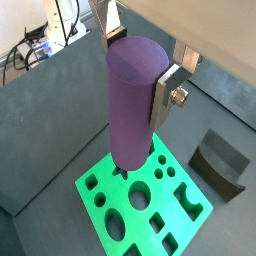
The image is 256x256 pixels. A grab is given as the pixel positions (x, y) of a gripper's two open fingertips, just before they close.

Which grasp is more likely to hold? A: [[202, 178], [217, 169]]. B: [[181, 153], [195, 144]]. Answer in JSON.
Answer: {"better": "A", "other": "off_balance"}

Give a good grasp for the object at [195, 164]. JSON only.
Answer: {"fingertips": [[200, 178], [215, 163]]}

